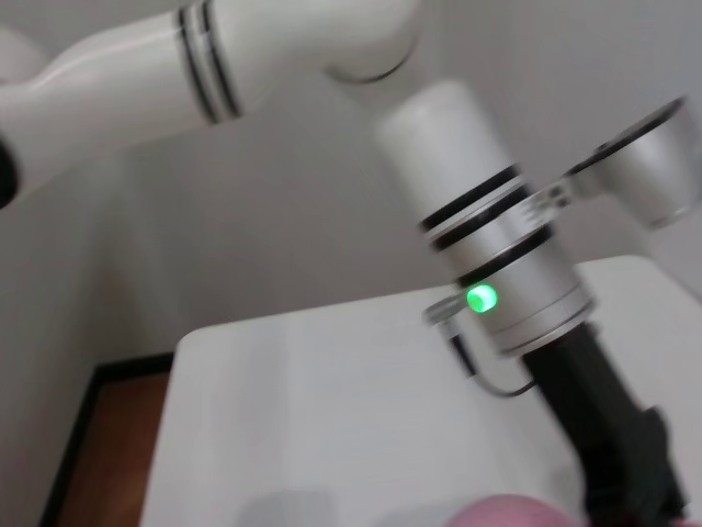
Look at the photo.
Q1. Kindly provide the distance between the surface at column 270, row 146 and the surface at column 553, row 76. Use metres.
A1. 0.446 metres

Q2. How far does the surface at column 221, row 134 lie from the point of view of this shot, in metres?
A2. 1.077 metres

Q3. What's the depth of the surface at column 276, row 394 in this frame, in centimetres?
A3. 67.0 centimetres

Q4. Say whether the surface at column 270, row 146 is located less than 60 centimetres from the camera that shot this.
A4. no

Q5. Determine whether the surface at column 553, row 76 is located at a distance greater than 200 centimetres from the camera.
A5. no

